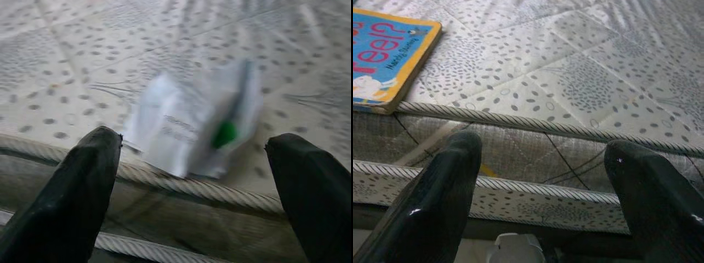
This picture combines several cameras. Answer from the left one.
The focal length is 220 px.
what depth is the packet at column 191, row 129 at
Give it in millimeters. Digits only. 128
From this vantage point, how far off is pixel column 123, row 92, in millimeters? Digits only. 184
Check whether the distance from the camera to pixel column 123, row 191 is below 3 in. no
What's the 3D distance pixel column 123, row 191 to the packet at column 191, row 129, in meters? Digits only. 0.061
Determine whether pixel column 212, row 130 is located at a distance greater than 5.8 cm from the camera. yes
